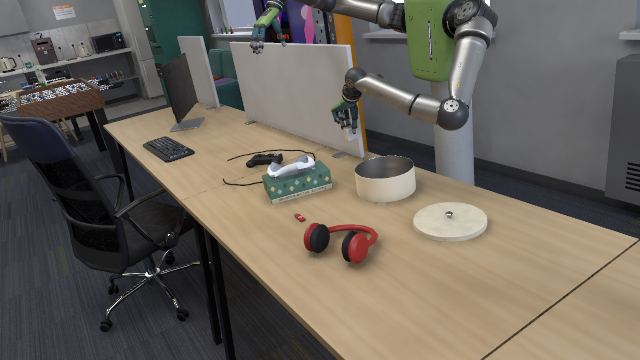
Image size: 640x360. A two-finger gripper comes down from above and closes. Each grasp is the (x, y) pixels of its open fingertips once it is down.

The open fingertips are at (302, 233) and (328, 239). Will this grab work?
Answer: Yes

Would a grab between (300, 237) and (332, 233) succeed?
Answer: Yes

